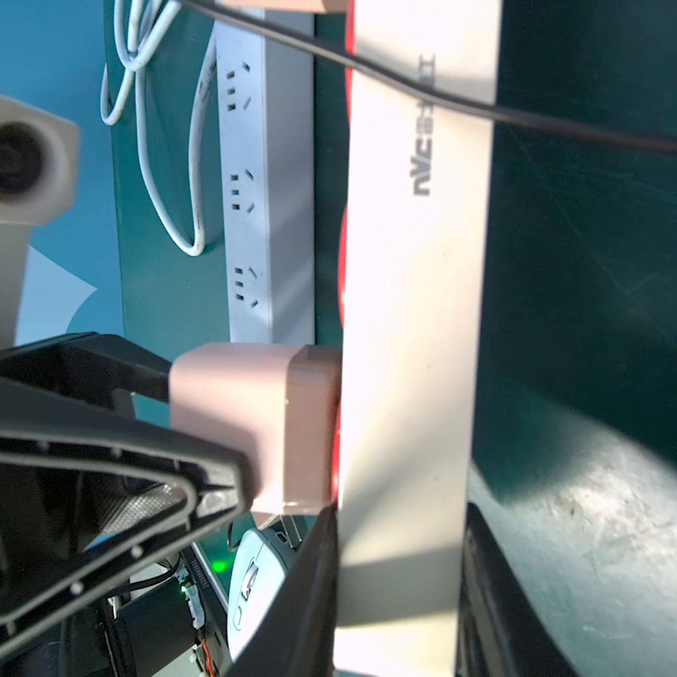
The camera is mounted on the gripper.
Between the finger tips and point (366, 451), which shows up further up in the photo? In the photo, point (366, 451) appears further up.
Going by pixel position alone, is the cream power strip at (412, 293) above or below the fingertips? The cream power strip at (412, 293) appears above the fingertips in the picture.
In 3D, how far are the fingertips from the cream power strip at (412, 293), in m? My estimate: 0.06 m.
